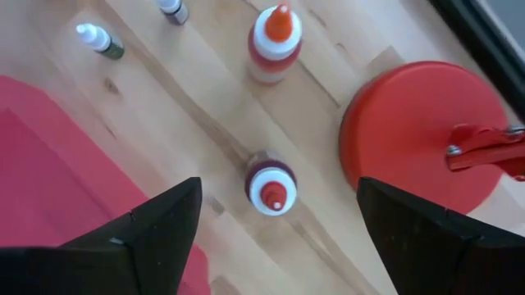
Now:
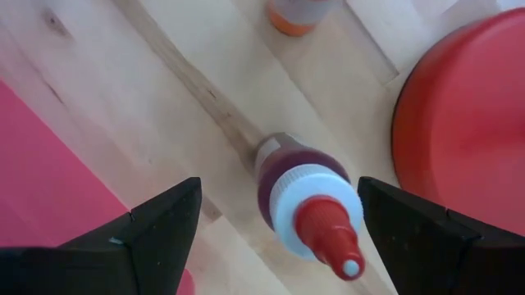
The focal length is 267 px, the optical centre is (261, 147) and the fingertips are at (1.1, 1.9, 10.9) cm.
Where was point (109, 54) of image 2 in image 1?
[146, 104]
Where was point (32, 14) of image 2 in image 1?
[98, 82]
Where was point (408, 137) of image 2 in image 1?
[348, 148]
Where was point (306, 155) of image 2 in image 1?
[271, 163]
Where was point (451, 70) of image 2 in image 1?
[370, 104]
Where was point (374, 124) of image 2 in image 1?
[327, 141]
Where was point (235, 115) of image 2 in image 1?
[232, 141]
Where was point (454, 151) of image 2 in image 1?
[378, 156]
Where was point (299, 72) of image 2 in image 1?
[273, 109]
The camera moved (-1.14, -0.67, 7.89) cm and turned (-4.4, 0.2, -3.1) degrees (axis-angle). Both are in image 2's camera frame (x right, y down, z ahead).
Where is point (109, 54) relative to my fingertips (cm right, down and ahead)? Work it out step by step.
In image 1: (146, 104)
Lens distortion: small
Corrected for the turn = (146, 104) rotated by (4.4, -0.2, 3.1) degrees = (146, 76)
Parallax in x = 146 − 109 = 37 px
Pixels from centre = 146 − 261 = -115 px
Depth = (focal length × move right − pixels from centre × move ahead) / parallax = (267 × (-1.14) − (-115) × 7.89) / 37 = (-304.38 − (-907.35)) / 37 = 602.97 / 37 = 16.3 cm
Right of the camera = (x − centre x) × depth / focal length = (109 − 261) × 16.3 / 267 = -9.3 cm
Down from the camera = (y − centre y) × depth / focal length = (54 − 147) × 16.3 / 267 = -5.7 cm
From the fingertips = (right, down, depth) − fingertips = (-9.3, -5.7, 16.3) − (1.1, 1.9, 10.9) = (-10.4, -7.6, 5.4) cm
If I closed now, would that point be between the fingertips? no
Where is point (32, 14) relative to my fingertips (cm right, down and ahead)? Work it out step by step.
In image 1: (98, 82)
Lens distortion: small
Corrected for the turn = (98, 82) rotated by (4.4, -0.2, 3.1) degrees = (97, 51)
Parallax in x = 97 − 32 = 65 px
Pixels from centre = 97 − 261 = -164 px
Depth = (focal length × move right − pixels from centre × move ahead) / parallax = (267 × (-1.14) − (-164) × 7.89) / 65 = (-304.38 − (-1293.96)) / 65 = 989.58 / 65 = 15.2 cm
Right of the camera ≈ -13.2 cm
Down from the camera ≈ -7.7 cm
From the fingertips = (right, down, depth) − fingertips = (-13.2, -7.7, 15.2) − (1.1, 1.9, 10.9) = (-14.3, -9.6, 4.3) cm
If I closed now, would that point be between the fingertips? no
